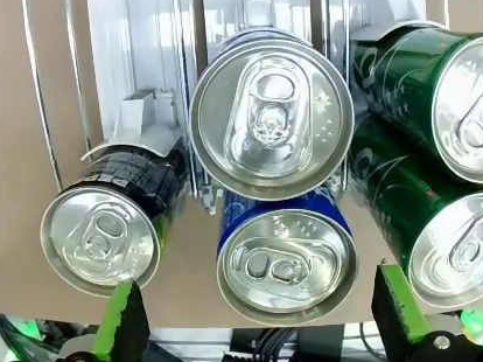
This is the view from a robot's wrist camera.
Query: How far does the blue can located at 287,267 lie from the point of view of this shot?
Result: 14.6 cm
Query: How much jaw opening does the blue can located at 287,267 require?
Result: 4.9 cm
